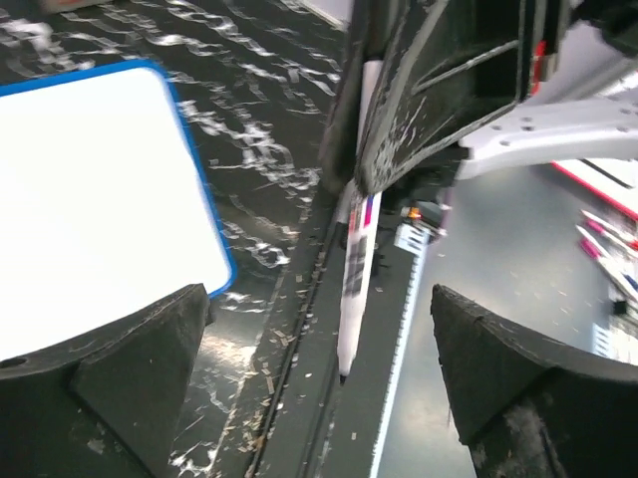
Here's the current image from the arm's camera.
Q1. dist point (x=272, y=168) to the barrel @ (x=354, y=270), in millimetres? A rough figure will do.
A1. approximately 345mm

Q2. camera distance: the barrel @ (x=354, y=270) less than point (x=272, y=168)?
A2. yes

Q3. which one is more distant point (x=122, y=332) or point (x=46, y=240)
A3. point (x=46, y=240)

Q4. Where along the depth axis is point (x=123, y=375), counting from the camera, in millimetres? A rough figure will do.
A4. approximately 88mm

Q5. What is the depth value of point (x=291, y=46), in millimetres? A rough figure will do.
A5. approximately 540mm

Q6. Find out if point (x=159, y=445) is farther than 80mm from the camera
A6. yes

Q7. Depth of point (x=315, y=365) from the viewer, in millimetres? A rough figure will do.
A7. approximately 423mm

